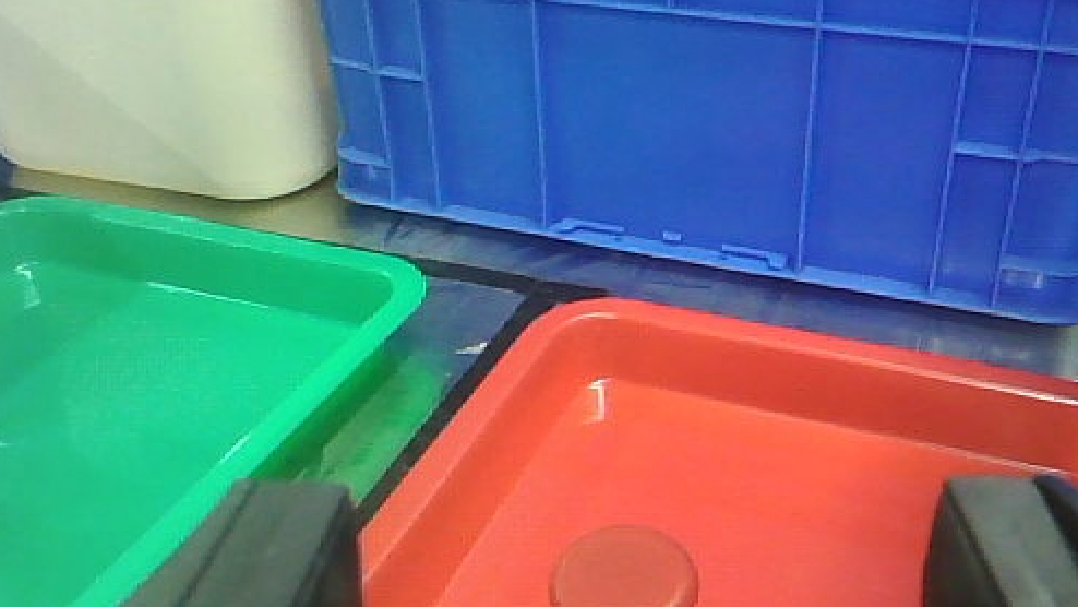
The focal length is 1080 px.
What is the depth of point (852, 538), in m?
0.389
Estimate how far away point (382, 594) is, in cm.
34.2
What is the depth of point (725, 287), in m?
0.540
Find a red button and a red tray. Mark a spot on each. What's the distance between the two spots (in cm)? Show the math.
Red button: at (625, 581), depth ≈ 27.3 cm
Red tray: at (791, 455), depth ≈ 42.6 cm
Gap across the image ≈ 6.2 cm
Depth gap = 42.6 − 27.3 = 15.3 cm
Straight-line distance = √(gap across the image² + depth gap²) = √(6.2² + 15.3²) = 16.5 cm
